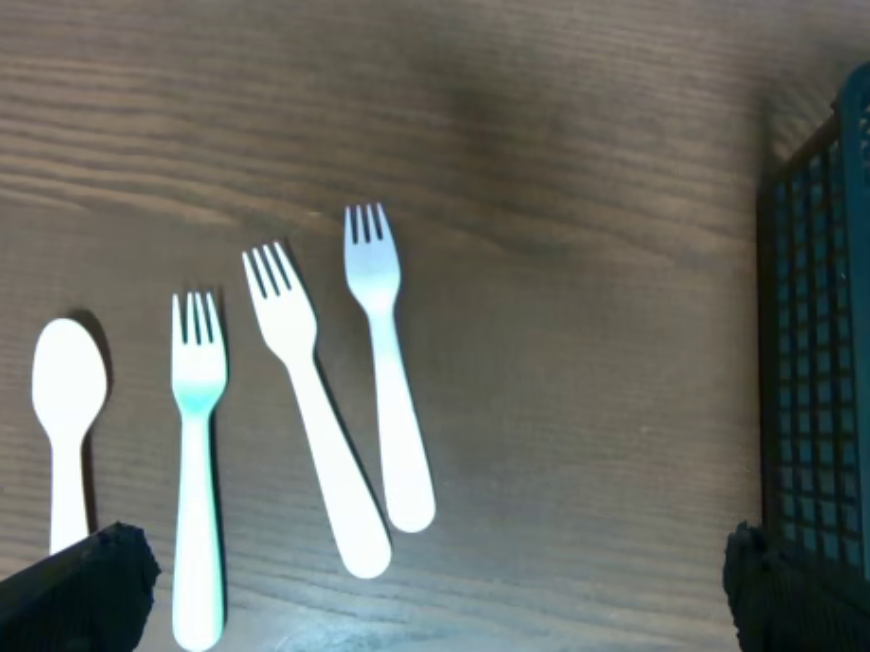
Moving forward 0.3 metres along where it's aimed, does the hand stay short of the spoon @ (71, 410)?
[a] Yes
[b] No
b
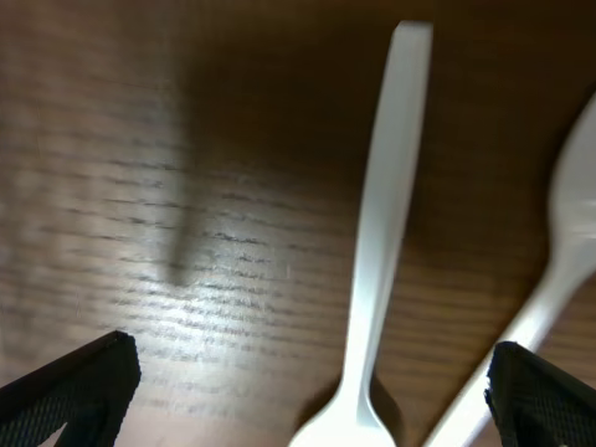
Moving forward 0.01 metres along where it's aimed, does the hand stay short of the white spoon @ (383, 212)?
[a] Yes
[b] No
a
